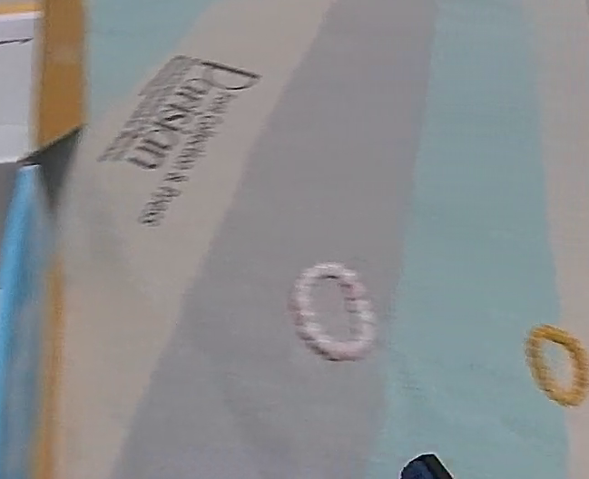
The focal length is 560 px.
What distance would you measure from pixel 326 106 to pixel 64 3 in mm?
300

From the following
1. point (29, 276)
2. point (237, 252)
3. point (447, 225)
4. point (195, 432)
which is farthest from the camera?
point (447, 225)

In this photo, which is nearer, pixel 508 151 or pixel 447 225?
pixel 447 225

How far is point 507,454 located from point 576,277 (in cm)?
20.6

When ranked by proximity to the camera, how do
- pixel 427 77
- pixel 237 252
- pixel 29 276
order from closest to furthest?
pixel 29 276 → pixel 237 252 → pixel 427 77

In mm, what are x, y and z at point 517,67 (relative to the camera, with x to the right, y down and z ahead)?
(323, -246, 725)

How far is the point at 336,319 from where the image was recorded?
39.2cm

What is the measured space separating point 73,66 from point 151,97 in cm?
14.3

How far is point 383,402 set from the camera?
0.356 meters

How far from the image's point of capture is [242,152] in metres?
0.501

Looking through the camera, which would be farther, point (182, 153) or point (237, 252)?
point (182, 153)

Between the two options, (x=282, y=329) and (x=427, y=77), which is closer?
(x=282, y=329)

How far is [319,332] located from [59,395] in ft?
0.582

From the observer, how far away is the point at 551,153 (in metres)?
0.603

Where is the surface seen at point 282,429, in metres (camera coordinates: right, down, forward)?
(-0.005, 0.116, 0.330)

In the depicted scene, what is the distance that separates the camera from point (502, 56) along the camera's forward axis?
28.92 inches

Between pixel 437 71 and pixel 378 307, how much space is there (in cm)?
39.6

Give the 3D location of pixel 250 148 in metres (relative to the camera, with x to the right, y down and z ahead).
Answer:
(-0.039, -0.084, 0.509)

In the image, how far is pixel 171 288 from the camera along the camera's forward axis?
38.6 cm

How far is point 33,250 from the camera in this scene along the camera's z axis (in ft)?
0.912

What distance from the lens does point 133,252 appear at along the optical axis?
1.318 feet

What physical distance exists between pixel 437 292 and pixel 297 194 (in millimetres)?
142

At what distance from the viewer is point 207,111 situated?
54.1 centimetres
